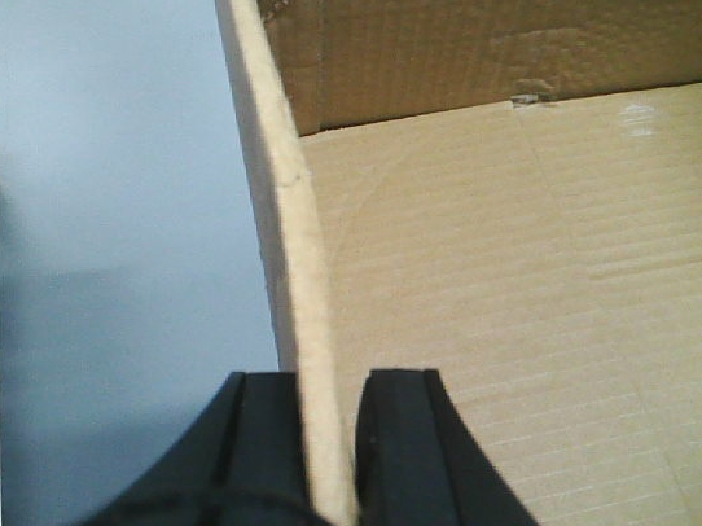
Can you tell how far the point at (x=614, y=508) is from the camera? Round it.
0.27 m.
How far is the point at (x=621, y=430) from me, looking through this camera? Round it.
0.29 m.
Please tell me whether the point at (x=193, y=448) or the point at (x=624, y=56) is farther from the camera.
The point at (x=624, y=56).
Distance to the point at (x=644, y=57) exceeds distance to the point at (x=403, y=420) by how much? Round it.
0.25 m.
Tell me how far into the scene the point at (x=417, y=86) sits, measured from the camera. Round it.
0.32 m.
